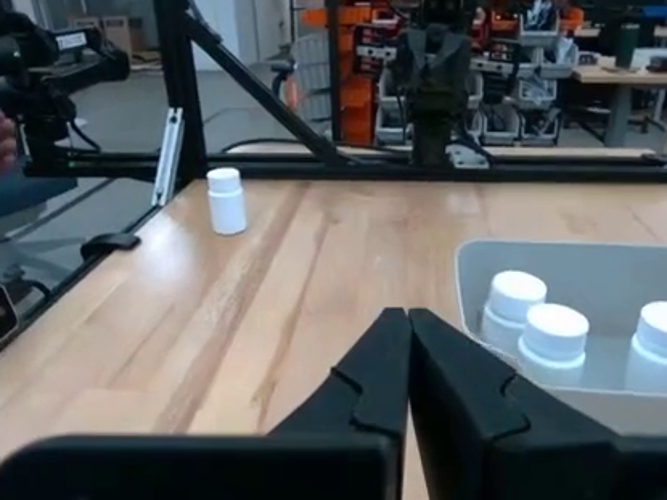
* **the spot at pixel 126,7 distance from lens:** 434 centimeters.
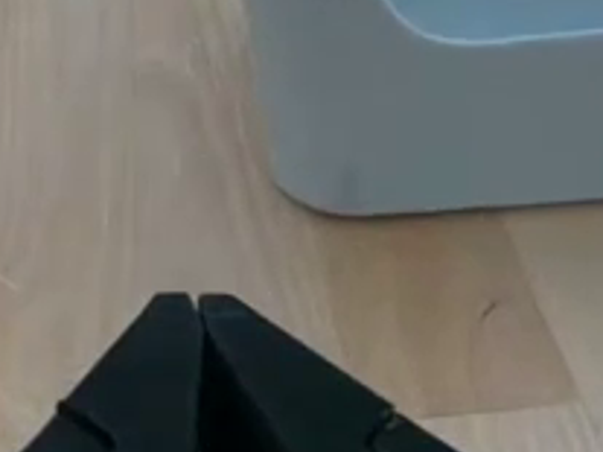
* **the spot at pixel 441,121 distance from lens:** 22 centimeters.
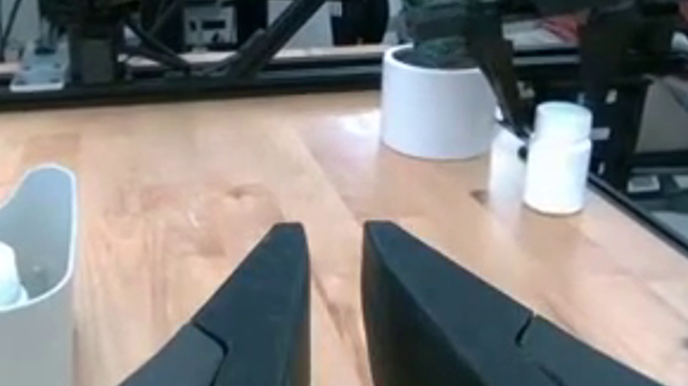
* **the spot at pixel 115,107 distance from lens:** 73 centimeters.
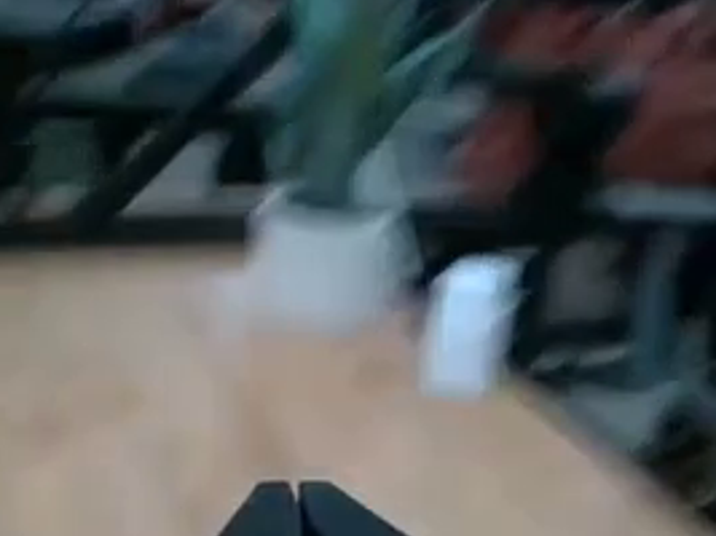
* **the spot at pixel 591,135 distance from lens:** 85 centimeters.
